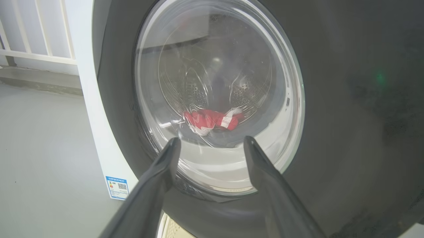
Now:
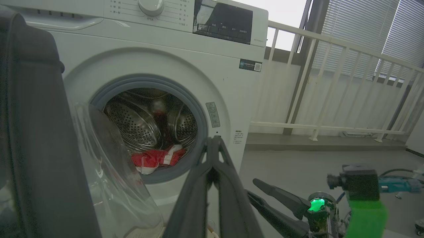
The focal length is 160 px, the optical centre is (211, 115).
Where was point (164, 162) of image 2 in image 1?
[222, 124]
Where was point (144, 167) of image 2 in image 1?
[197, 126]
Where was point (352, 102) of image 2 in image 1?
out of view
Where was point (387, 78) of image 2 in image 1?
out of view
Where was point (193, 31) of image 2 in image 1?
out of view
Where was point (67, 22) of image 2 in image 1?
out of view
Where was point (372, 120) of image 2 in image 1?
out of view
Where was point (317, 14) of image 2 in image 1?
out of view
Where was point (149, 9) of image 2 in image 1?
out of view
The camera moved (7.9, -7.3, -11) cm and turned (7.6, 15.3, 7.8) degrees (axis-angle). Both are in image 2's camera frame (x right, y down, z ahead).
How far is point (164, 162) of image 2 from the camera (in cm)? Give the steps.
Match in image 1: (222, 124)
Lens distortion: small
Without the rotation = (222, 124) rotated by (-7.6, -15.3, -7.8) degrees = (181, 147)
Shift in x = 181 - 164 = 17 px
Pixels from centre = 181 - 211 = -30 px
Depth = (focal length × move right - pixels from centre × move ahead) / shift = (160 × 7.9 - (-30) × (-11)) / 17 = (1264 - 330) / 17 = 934 / 17 = 54.9 cm
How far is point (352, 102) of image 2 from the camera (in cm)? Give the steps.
Match in image 1: out of view, so can't triangulate
Estimated depth ≈ 161.4 cm
